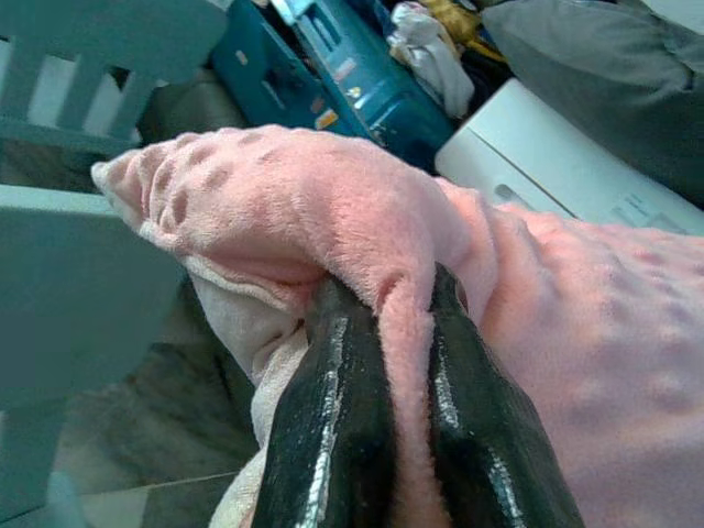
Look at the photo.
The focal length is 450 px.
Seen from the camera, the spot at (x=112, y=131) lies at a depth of 80.6 cm.
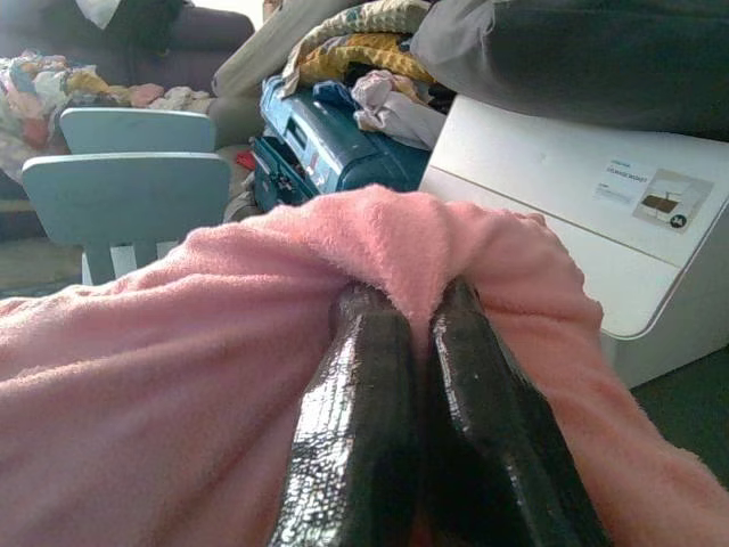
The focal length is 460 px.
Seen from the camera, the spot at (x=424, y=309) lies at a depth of 7.7 cm.
